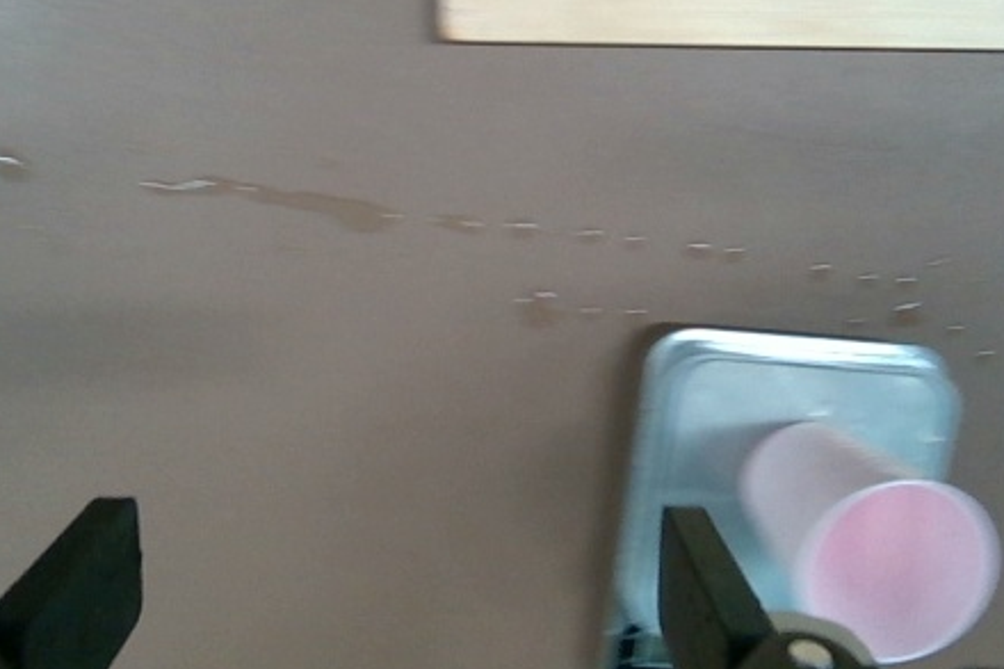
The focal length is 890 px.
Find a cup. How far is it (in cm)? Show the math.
Pixel: (888, 553)
Edges: (813, 612), (910, 468)
Size in the image = √((910 - 813)² + (612 - 468)²) = 174 px
Real size ≈ 6.7 cm
Depth = focal length × real size / size in the image = 890 × 6.7 / 174 = 34.3 cm
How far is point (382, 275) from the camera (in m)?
0.43
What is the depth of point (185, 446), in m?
0.44
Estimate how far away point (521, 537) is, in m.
0.46
